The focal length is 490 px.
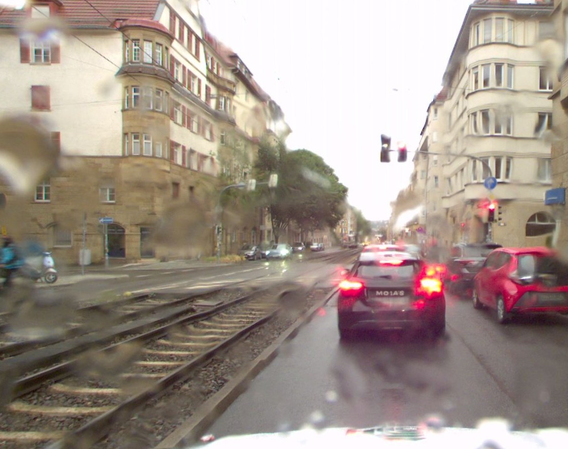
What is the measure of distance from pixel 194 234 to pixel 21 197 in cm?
1257

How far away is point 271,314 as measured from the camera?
35.2ft

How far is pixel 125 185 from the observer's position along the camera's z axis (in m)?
37.5

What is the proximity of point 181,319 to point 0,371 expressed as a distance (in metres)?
4.81

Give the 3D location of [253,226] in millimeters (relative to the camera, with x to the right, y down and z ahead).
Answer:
(-3179, 299, 63555)

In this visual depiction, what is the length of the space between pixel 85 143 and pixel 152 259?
922cm

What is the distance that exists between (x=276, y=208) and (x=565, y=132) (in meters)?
42.6

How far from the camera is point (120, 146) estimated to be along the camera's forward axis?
37.6m

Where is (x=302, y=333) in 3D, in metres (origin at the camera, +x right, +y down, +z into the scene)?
(0.38, 1.88, 8.48)

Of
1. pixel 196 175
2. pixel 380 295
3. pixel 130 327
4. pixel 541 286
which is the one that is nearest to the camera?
pixel 380 295

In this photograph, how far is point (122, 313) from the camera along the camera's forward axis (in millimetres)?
12757

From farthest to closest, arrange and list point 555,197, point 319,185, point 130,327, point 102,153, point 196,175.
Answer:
1. point 319,185
2. point 196,175
3. point 102,153
4. point 555,197
5. point 130,327

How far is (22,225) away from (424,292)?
123 feet

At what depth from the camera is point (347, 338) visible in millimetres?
7566

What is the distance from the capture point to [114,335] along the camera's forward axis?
8739 millimetres

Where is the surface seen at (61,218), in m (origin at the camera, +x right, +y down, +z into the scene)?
(-15.19, -0.29, 38.38)

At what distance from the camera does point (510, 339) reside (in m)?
8.33

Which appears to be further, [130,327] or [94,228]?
[94,228]

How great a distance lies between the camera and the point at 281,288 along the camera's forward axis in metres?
17.3

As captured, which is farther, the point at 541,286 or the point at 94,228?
the point at 94,228

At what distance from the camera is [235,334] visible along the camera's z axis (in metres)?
8.22

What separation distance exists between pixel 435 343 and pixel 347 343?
138 cm

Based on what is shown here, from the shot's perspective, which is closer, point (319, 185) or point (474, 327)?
point (474, 327)
